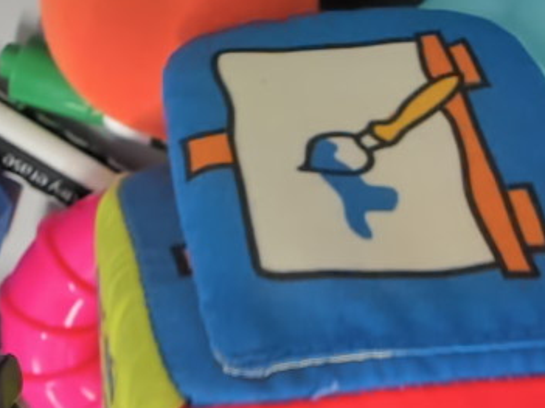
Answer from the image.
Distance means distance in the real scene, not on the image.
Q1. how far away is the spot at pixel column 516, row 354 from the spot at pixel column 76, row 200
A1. 133mm.

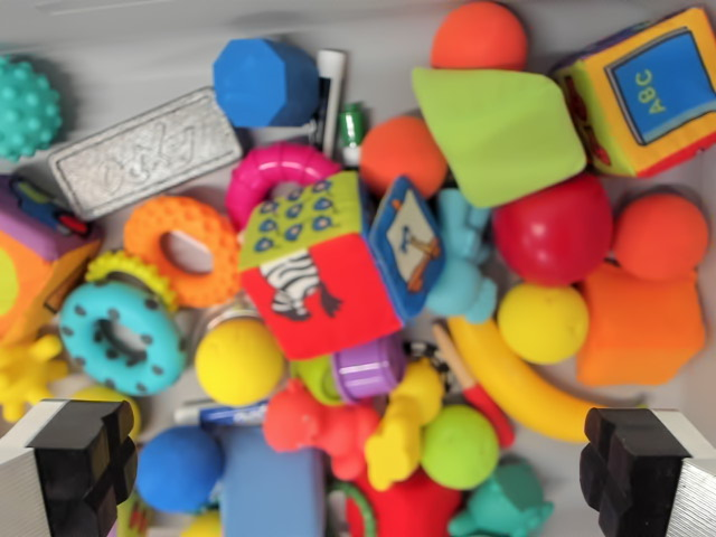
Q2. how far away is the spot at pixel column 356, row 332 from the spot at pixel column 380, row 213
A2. 74mm.

